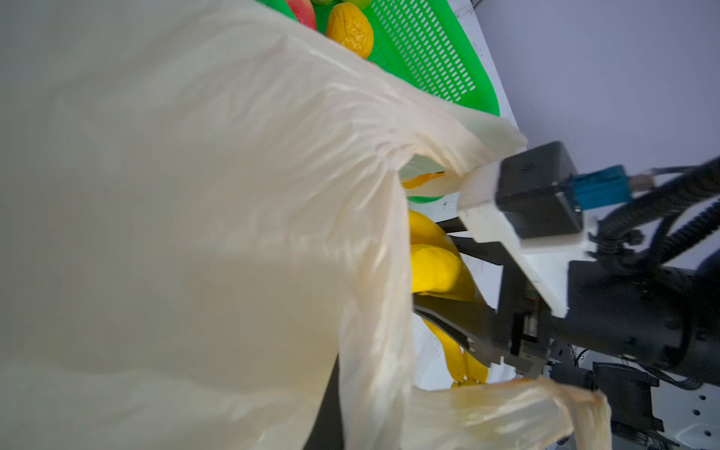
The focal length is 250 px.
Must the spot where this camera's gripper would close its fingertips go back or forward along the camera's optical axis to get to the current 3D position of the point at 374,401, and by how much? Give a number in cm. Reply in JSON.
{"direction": "back", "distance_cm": 2.5}

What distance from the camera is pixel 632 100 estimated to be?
488 mm

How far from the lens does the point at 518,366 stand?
154 mm

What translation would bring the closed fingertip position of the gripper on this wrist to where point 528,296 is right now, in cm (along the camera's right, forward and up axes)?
(10.8, 6.2, 0.8)

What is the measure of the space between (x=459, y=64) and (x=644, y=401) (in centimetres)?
49.9

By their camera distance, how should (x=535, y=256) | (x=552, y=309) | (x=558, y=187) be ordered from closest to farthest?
(x=558, y=187), (x=535, y=256), (x=552, y=309)

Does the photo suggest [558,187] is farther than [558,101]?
No

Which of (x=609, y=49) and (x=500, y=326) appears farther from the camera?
(x=609, y=49)

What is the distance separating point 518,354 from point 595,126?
630 millimetres

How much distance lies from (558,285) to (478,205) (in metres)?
0.07

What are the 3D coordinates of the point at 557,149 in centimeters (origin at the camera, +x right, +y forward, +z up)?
(8.7, 10.8, 2.9)

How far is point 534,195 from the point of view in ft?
0.33

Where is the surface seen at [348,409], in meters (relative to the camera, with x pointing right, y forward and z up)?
(-0.001, 0.067, -0.046)

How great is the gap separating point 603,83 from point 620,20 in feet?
0.32

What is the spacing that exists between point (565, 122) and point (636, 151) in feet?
0.45

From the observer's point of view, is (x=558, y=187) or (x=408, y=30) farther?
(x=408, y=30)

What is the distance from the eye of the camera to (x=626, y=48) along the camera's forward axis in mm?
475

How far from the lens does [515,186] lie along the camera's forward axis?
0.11 m

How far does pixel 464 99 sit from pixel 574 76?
1.147 feet

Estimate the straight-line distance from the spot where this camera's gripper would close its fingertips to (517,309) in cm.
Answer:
11.9

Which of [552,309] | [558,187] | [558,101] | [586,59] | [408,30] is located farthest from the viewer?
[558,101]

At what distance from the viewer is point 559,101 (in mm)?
572

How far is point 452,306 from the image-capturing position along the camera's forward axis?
0.17m

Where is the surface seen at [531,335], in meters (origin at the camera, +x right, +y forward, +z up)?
(0.105, 0.148, -0.062)

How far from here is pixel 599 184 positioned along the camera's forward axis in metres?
0.10

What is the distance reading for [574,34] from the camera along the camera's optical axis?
20.63 inches
